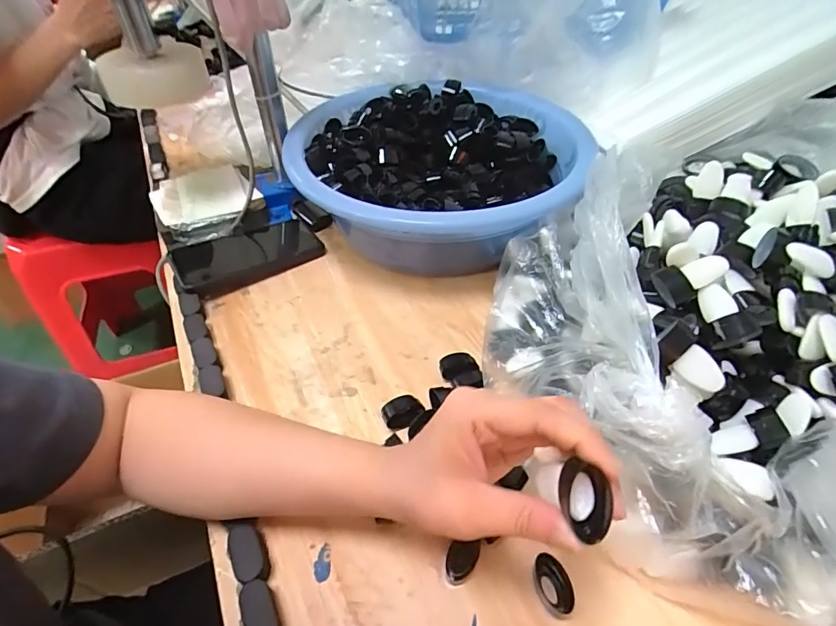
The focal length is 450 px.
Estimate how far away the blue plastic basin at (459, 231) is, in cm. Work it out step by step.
Edge pixels: (281, 154), (594, 160)
Actual size ≈ 38.7 cm
Apparent size = √((594 - 281)² + (160 - 154)²) = 313 px
Depth = focal length × actual size / apparent size = 450 × 38.7 / 313 = 55.6 cm
